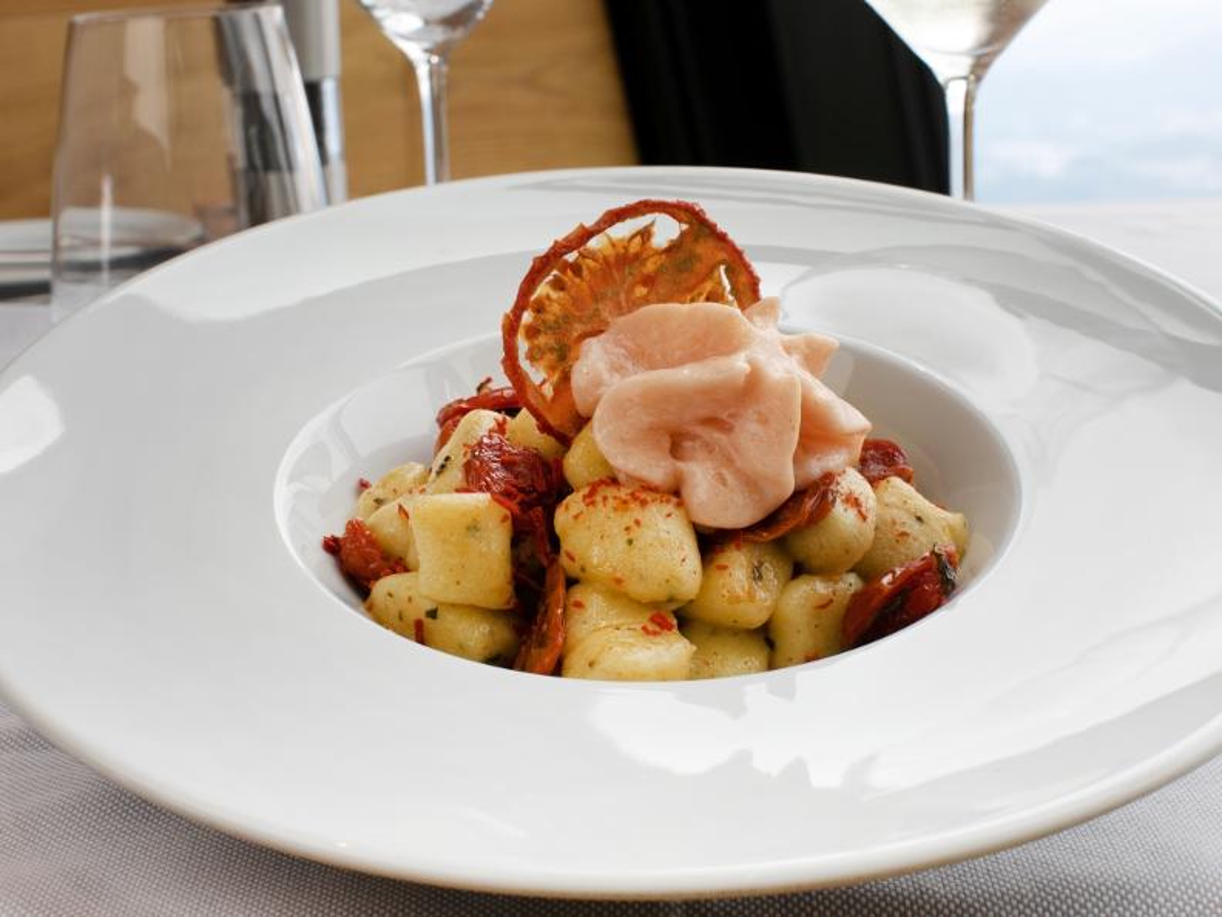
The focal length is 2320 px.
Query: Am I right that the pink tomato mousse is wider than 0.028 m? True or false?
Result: True
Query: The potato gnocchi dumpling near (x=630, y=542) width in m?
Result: Approximately 0.018 m.
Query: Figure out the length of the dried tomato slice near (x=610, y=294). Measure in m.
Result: 0.047 m or so.
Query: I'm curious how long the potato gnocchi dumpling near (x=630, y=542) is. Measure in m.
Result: It comes to about 0.027 m.
